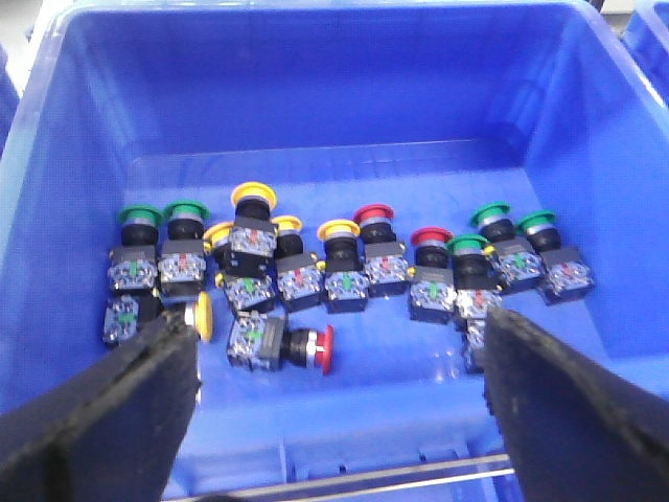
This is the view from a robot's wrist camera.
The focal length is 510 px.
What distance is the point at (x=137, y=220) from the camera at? about 42.9 centimetres
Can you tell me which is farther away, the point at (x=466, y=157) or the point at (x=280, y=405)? the point at (x=466, y=157)
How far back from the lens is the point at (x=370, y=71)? about 46.0 centimetres
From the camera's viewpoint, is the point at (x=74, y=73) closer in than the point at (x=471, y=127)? yes
